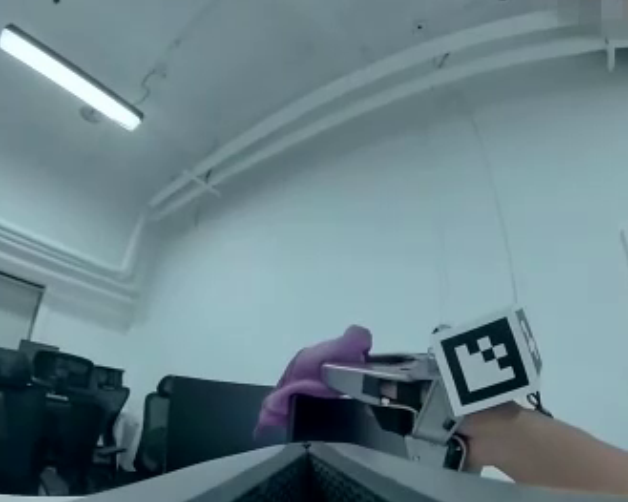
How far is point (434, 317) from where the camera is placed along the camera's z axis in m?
1.26

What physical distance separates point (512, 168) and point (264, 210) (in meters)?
1.79

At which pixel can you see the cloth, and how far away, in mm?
[312,363], 289 mm

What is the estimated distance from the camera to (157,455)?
1.51m

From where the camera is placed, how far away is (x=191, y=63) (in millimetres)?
2148

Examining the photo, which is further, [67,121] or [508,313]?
[67,121]

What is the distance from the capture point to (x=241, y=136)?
6.777 ft

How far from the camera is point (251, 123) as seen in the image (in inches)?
105.14

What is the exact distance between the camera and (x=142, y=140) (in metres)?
2.72

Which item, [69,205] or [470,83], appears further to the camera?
[69,205]

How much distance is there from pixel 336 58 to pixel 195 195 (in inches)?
68.33

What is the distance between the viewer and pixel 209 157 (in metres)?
2.29

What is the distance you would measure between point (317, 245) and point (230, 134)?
1663 mm

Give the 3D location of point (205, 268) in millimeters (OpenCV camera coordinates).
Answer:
(-1014, 142, 2598)

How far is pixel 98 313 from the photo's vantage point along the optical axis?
2.75 meters

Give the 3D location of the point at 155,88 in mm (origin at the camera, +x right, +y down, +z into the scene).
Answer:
(-1377, -1495, 2293)

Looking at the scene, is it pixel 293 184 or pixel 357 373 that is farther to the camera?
pixel 293 184

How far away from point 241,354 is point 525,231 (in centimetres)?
182.5
